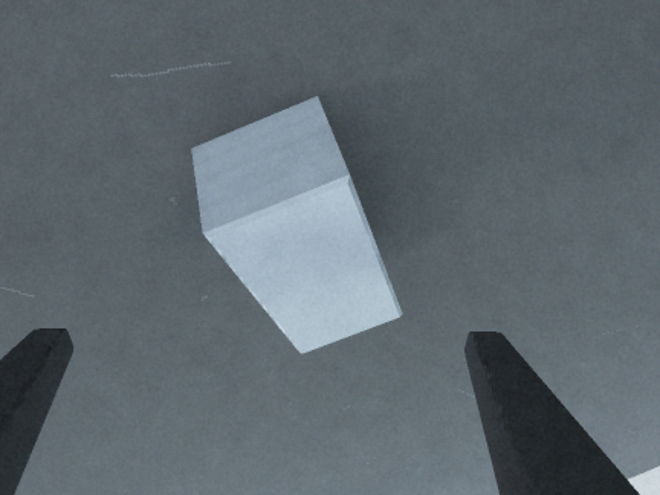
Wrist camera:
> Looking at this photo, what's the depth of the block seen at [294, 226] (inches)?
roughly 4.0 inches
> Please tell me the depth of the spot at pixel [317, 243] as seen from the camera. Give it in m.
roughly 0.109 metres
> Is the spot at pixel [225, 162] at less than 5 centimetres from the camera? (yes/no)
no
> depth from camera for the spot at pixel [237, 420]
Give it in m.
roughly 0.235 metres
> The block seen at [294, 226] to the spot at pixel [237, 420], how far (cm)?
roughly 15.8 centimetres
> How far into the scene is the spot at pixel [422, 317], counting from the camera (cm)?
roughly 20.4 centimetres
